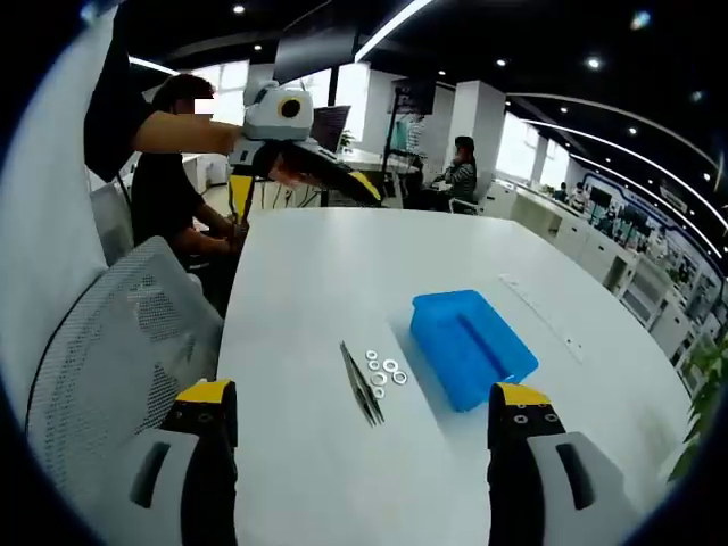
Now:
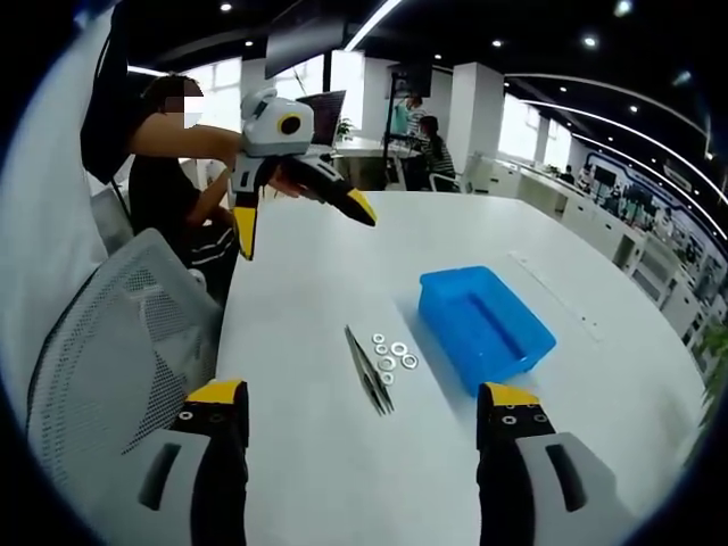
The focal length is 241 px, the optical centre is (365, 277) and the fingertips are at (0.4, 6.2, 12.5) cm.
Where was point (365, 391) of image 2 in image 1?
[358, 403]
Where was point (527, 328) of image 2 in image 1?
[512, 350]
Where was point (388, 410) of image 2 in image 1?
[379, 421]
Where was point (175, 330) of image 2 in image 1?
[170, 331]
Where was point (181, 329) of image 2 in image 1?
[175, 331]
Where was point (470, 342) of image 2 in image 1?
[457, 362]
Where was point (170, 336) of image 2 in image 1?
[165, 337]
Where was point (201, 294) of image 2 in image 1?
[199, 298]
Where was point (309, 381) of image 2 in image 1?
[305, 392]
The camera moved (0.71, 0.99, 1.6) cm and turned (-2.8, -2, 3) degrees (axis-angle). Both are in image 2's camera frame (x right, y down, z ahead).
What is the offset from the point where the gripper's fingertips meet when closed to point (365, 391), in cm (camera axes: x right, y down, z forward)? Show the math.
Same point in image 1: (358, 403)
Lens distortion: small
Without the rotation = (358, 403) rotated by (2.8, 2, -3) degrees = (373, 388)
Disparity in x = 373 - 365 = 8 px, too small to triangulate
Depth: about 22.4 cm
Right of the camera: about 0.0 cm
Down from the camera: about 11.5 cm
From the fingertips = (right, down, depth) - fingertips = (0.0, 11.5, 22.4) - (0.4, 6.2, 12.5) = (-0.4, 5.3, 9.9) cm
Would closing now pinch that exact spot? no
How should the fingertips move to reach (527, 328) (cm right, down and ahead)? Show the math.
Same point in image 1: (512, 350)
Lens distortion: too large to triangulate
Depth: about 25.5 cm
Right of the camera: about 20.9 cm
Down from the camera: about 6.5 cm
From the fingertips = (right, down, depth) - fingertips = (20.9, 6.5, 25.5) - (0.4, 6.2, 12.5) = (20.5, 0.3, 13.0) cm
Would closing now pinch that exact spot? no
